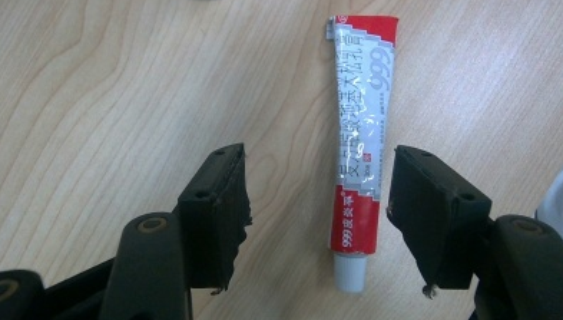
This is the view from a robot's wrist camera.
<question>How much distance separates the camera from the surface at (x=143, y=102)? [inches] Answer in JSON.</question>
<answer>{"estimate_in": 6.5}</answer>
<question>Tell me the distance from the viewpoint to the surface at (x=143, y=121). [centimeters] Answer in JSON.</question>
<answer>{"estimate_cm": 16.4}</answer>
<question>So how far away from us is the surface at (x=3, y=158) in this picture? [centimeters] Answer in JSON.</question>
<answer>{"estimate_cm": 17.1}</answer>
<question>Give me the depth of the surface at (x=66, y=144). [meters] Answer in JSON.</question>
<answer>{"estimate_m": 0.168}</answer>
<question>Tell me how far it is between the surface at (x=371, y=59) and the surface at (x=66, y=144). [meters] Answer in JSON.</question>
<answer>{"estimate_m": 0.163}</answer>
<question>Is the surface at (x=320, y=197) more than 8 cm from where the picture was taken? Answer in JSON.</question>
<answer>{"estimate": true}</answer>
